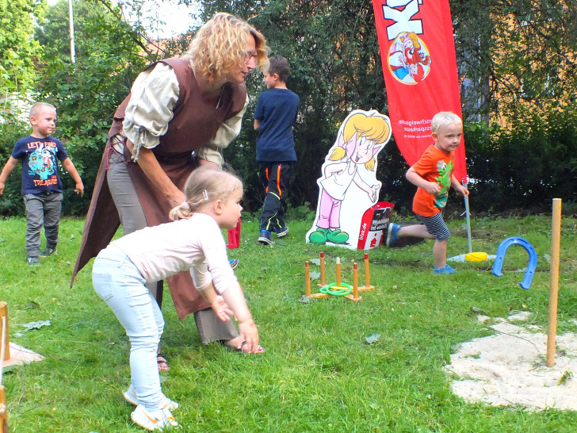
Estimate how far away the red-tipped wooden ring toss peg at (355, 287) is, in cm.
439.1
